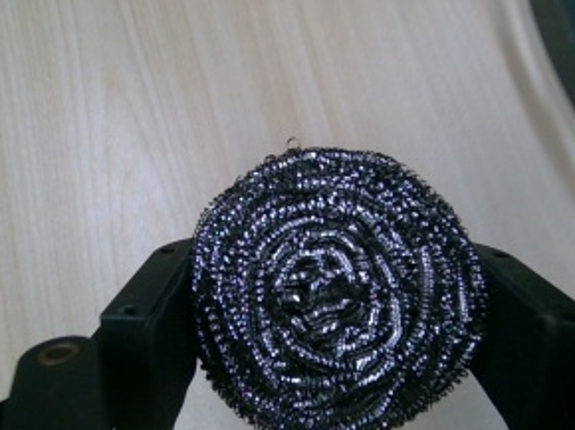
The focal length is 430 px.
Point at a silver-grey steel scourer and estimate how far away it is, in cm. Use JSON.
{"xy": [340, 290], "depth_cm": 7.6}
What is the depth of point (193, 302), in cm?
8.2
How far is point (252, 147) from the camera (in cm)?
16.8
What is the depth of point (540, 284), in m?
0.08
